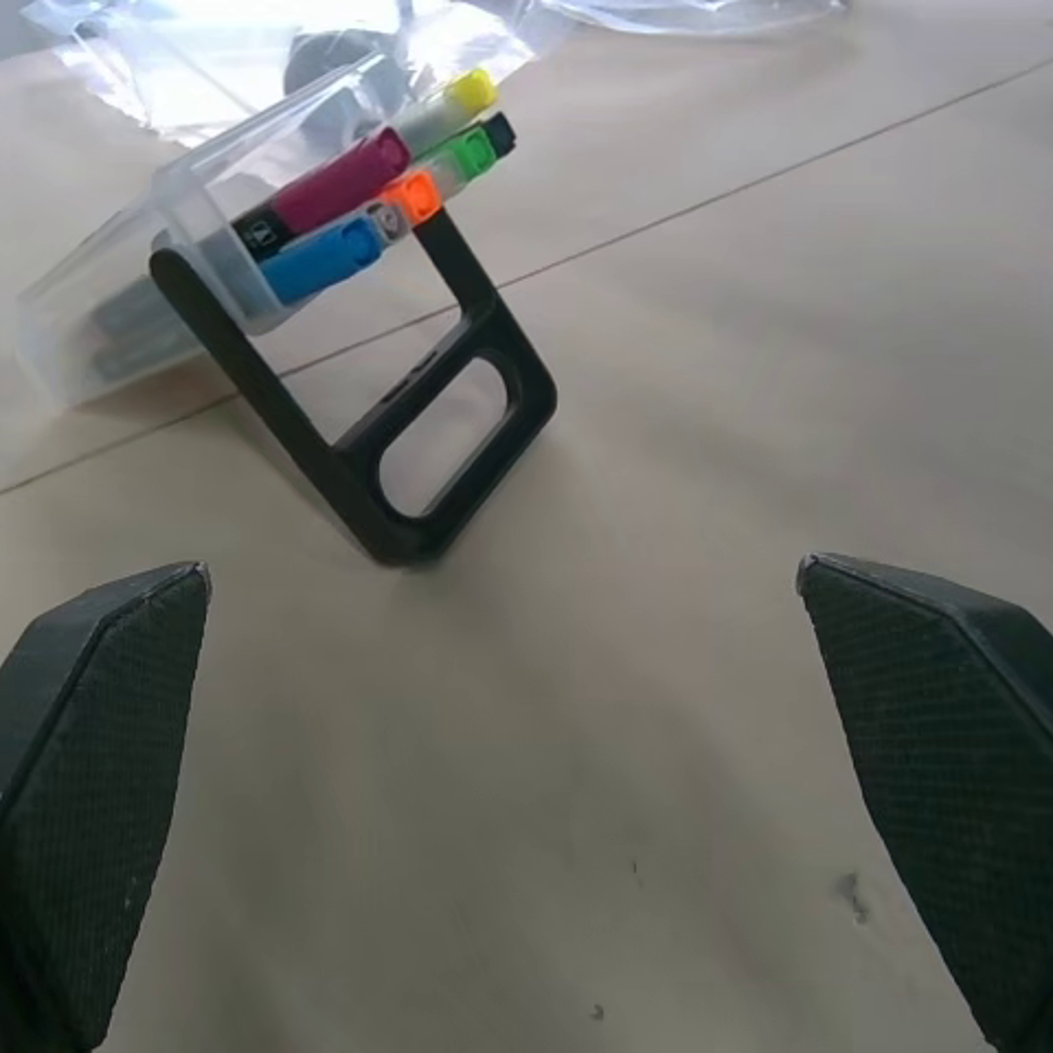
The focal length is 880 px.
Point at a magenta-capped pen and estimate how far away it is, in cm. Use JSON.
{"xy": [347, 180], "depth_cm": 17.6}
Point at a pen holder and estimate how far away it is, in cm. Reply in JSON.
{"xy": [341, 470], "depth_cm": 19.8}
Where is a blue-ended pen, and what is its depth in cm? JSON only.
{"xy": [327, 257], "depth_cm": 17.7}
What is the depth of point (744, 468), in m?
0.225
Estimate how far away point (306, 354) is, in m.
0.273
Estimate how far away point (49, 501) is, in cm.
22.9
